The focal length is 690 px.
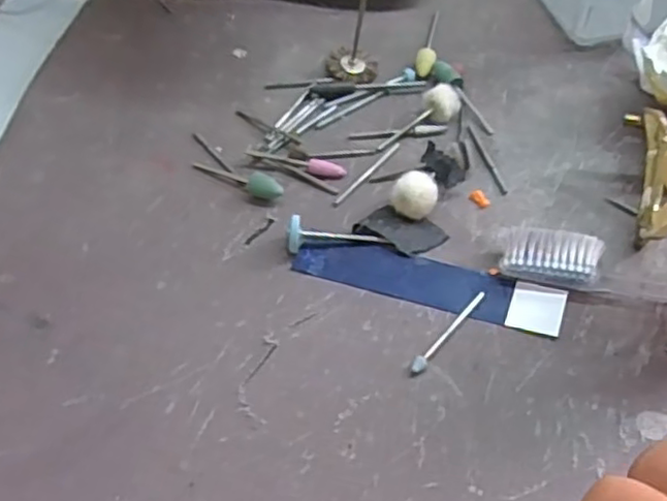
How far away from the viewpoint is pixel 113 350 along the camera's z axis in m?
0.25

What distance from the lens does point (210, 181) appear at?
0.30 metres

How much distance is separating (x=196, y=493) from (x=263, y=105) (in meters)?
0.18

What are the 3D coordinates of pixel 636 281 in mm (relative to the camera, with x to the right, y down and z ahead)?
(115, 12, 255)

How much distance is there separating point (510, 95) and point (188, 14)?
17.6 cm

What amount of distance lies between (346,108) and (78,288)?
0.14m

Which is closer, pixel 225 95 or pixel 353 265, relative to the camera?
pixel 353 265

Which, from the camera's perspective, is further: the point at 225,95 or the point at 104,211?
the point at 225,95

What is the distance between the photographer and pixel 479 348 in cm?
24.3

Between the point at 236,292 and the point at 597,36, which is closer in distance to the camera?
the point at 236,292

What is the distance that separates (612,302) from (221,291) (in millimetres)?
148

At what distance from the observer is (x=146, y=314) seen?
0.26 m

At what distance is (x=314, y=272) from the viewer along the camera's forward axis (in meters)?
0.27

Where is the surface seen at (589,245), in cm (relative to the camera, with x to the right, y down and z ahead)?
(9.5, -0.2, 25.2)

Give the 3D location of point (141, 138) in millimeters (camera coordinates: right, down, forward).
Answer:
(-87, -51, 324)

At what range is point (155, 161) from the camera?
31.4 centimetres

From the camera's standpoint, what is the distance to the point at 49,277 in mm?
277

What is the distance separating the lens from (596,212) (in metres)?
0.28

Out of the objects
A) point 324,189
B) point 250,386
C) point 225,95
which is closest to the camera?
point 250,386

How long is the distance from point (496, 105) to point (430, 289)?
0.363 ft

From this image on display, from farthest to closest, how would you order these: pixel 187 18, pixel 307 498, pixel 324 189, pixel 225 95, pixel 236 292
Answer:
pixel 187 18 → pixel 225 95 → pixel 324 189 → pixel 236 292 → pixel 307 498

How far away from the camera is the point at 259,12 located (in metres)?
0.38

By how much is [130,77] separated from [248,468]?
21.3 centimetres
